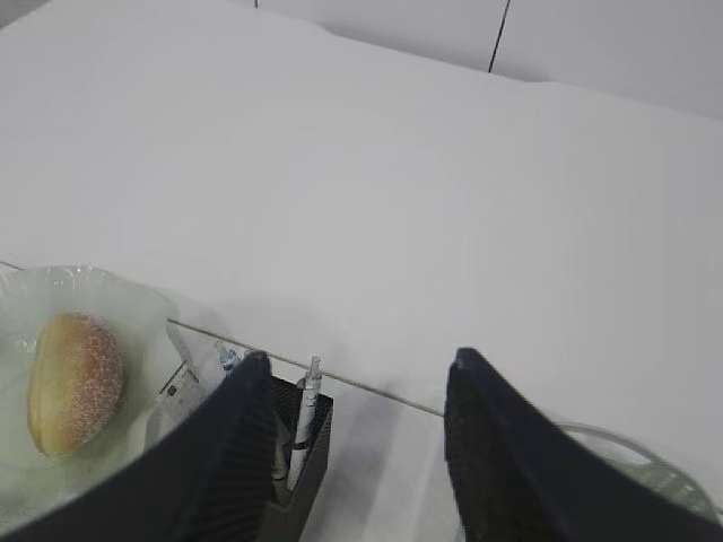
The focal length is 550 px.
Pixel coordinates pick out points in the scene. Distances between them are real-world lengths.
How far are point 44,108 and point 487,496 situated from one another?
0.781m

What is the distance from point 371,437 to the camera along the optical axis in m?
0.450

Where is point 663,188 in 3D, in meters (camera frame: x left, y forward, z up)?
(-0.372, 0.693, 0.076)

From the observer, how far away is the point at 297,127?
72.2 cm

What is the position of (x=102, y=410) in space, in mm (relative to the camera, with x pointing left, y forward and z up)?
(191, 408, -118)

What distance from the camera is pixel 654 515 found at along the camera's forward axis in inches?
2.49

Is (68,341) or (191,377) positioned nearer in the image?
(191,377)

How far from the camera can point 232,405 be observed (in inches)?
3.63

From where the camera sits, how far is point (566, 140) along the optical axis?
2.455ft

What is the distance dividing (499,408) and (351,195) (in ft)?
1.837

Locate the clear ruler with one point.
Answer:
(182,385)

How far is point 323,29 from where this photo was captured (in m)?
0.902

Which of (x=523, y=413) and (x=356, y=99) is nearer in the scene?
(x=523, y=413)

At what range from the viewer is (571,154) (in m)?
0.728

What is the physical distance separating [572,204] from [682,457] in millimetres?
302

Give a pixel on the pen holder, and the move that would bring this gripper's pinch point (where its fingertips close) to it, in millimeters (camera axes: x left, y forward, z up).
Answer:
[306,475], offset (33, 216, -112)

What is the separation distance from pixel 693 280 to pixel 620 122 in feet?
0.940

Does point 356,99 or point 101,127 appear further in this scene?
point 356,99

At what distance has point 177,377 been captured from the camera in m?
0.324
